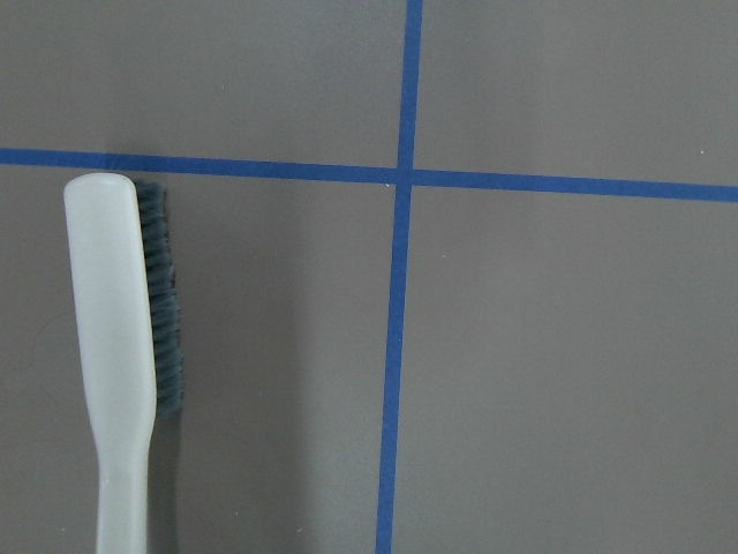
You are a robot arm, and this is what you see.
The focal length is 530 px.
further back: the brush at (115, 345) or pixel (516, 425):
Pixel (516, 425)
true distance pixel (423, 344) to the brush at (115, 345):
177 mm
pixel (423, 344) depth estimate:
335 mm
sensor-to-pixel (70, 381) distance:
337 mm
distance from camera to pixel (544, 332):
335 mm
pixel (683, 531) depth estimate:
339 mm
